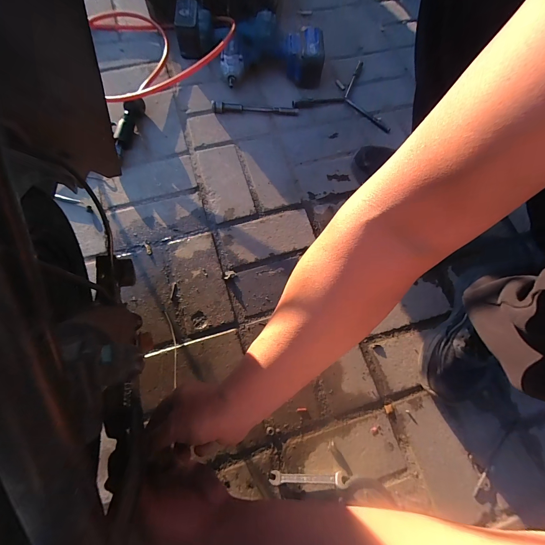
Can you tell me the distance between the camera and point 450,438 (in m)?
0.464

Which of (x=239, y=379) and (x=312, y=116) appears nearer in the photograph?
(x=239, y=379)

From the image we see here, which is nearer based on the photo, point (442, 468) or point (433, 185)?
point (433, 185)

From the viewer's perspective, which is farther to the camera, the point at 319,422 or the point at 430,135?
the point at 319,422

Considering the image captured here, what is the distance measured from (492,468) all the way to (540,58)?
0.566m

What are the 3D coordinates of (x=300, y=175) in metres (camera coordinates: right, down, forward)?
(0.061, -0.214, 0.613)

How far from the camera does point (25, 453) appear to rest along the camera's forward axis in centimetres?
27.1

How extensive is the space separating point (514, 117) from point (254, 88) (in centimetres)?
62.2

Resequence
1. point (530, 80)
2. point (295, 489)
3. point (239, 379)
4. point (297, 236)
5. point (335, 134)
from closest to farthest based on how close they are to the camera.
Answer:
1. point (530, 80)
2. point (239, 379)
3. point (295, 489)
4. point (297, 236)
5. point (335, 134)

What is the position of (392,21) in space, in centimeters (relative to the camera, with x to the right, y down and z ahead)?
(32.9, -69.3, 77.0)

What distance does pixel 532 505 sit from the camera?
1.434 ft

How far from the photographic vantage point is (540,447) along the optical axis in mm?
466

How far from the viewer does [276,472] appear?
1.404ft

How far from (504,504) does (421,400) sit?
179mm

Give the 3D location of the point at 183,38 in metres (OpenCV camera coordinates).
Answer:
(-0.211, -0.551, 0.649)

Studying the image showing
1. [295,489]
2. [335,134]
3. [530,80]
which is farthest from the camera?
[335,134]

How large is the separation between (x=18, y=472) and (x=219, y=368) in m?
0.260

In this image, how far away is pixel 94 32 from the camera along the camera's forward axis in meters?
0.708

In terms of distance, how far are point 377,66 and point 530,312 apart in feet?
2.393

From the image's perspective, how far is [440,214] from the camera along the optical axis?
0.195 metres

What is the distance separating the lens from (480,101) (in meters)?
0.157

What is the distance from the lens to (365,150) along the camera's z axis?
23.17 inches

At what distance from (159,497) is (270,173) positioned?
1.831 ft
